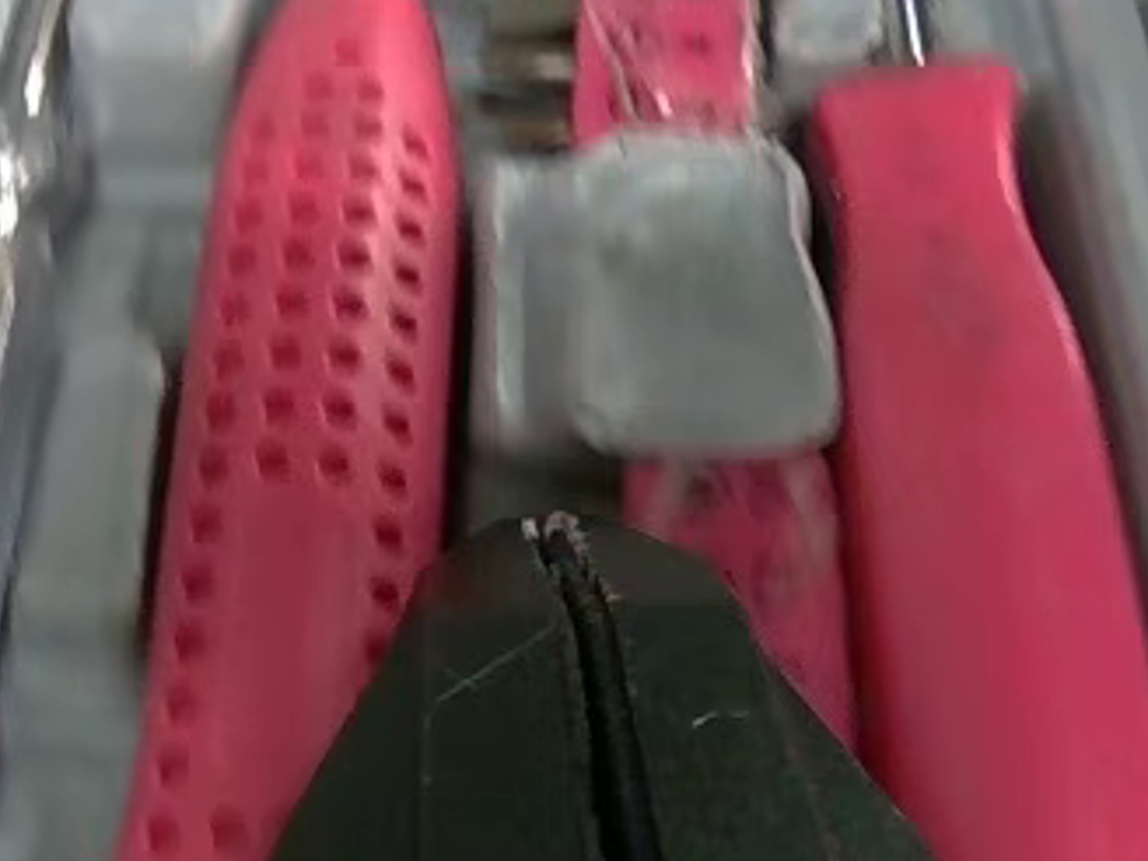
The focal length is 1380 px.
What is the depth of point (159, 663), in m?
0.097
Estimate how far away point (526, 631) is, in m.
0.075
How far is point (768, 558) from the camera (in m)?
0.101
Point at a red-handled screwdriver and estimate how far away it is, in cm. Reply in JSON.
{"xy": [1016, 712], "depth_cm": 9.2}
